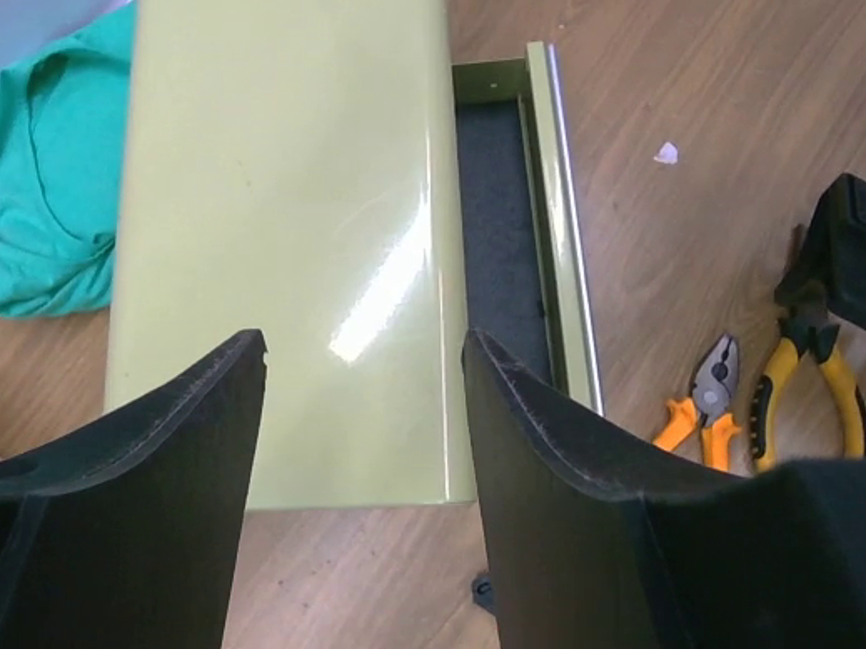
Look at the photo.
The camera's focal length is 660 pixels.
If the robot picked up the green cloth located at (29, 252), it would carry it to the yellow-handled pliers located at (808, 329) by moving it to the right in the frame.
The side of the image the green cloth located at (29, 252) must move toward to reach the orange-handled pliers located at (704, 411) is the right.
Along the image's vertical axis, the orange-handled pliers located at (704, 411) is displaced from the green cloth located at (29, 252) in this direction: down.
